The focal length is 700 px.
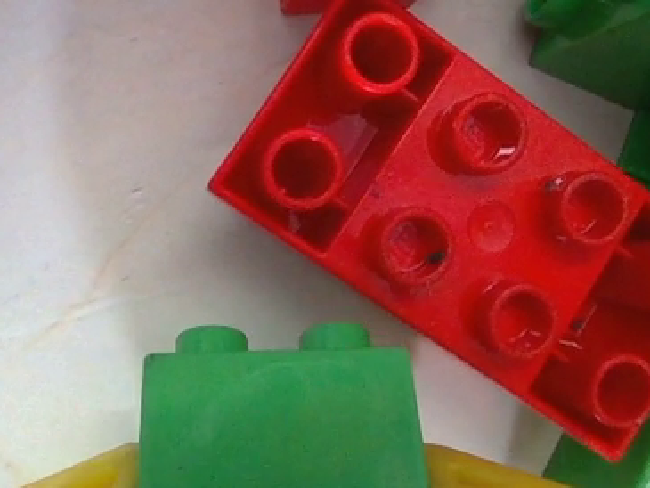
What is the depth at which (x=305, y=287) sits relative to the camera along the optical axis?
10.2 centimetres

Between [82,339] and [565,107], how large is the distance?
0.080 metres

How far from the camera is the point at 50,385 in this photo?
0.095 metres

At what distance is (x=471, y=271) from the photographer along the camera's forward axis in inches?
3.42

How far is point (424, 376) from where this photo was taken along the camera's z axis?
0.107m

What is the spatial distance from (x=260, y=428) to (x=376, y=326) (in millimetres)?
32

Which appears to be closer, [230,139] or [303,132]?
[303,132]

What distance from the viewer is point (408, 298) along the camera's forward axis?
3.39 inches

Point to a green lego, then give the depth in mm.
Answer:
[285,483], 76 mm

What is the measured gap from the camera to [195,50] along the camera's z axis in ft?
0.320

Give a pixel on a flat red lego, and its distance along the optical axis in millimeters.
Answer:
(471, 225), 86 millimeters

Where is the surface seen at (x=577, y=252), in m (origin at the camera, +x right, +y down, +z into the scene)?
(0.031, 0.001, 0.090)

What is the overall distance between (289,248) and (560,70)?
4.8 cm

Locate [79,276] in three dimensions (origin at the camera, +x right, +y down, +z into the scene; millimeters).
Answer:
(-34, 5, 96)

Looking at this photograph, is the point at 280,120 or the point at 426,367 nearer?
the point at 280,120

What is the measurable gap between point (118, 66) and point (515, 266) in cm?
5.9

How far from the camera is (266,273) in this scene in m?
0.101

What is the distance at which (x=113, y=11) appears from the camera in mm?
95
